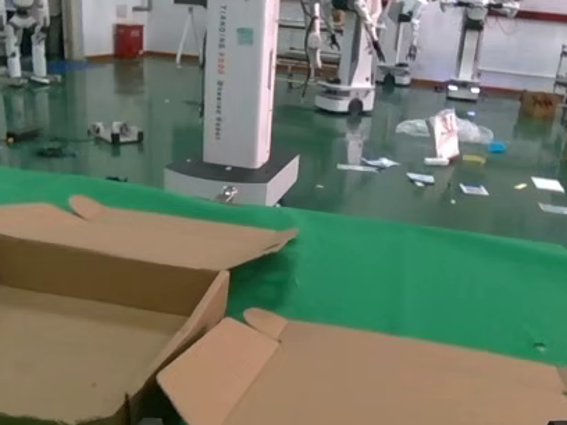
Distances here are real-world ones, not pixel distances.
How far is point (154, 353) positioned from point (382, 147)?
4.024 meters

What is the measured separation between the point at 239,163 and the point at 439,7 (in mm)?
4852

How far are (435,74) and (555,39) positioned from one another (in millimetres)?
1417

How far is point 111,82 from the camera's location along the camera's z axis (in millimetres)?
6290

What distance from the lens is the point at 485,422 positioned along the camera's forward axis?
0.355 metres

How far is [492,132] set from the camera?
5141 mm

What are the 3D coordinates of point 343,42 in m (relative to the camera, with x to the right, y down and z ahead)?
(0.620, -1.739, 5.515)

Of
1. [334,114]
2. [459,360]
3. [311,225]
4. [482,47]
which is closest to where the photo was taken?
[459,360]

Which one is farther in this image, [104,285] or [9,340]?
[104,285]

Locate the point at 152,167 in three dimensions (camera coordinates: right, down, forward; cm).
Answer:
(-83.4, -28.9, 352.5)

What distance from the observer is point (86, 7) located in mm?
6712

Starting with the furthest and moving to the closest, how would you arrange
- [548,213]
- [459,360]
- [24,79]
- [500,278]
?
[24,79]
[548,213]
[500,278]
[459,360]

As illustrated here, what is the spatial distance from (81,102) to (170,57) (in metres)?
2.517

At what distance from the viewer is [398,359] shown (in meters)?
0.443

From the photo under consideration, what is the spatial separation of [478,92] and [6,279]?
6.716 metres

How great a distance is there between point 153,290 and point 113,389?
0.118 meters

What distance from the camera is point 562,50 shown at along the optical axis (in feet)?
19.723

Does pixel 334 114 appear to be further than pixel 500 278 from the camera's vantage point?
Yes

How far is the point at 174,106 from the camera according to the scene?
5.377 metres

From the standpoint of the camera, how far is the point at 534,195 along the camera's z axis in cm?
344.1

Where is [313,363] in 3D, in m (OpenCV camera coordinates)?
(0.023, 0.117, 0.423)

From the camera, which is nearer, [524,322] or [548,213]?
[524,322]

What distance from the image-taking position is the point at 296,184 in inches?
132.36
